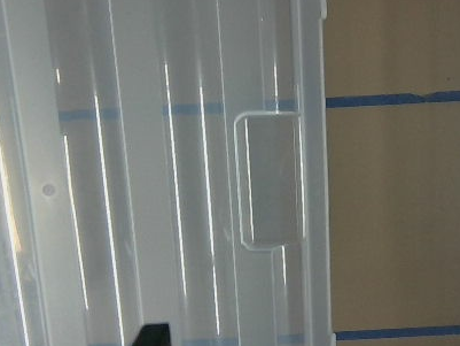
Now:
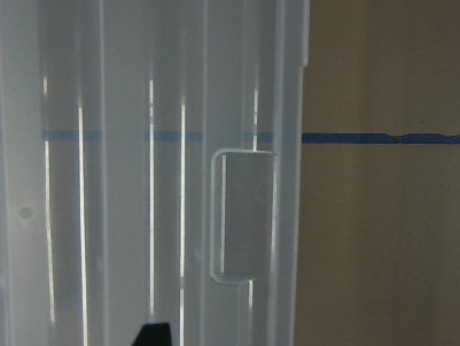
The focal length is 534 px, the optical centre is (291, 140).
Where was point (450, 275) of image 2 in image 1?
out of view
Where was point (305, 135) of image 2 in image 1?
[330, 98]
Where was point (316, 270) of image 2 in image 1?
[346, 236]
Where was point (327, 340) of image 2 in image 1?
[361, 305]
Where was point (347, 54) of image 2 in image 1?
[368, 9]
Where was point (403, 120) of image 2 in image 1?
[431, 75]
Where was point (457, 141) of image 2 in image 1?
out of view
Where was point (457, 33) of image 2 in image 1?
out of view
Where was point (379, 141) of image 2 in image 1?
[406, 100]
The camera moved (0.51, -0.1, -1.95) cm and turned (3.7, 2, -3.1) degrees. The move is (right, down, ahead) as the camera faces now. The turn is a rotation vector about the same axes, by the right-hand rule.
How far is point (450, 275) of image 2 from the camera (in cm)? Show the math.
Same point in image 1: out of view, so can't triangulate
Depth ≈ 54.0 cm
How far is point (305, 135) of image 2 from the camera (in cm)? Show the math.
Same point in image 1: (330, 98)
Lens distortion: small
Without the rotation = (330, 98) rotated by (-3.7, -2, 3.1) degrees = (312, 134)
Shift in x = 312 - 305 = 7 px, too small to triangulate
Depth ≈ 51.3 cm
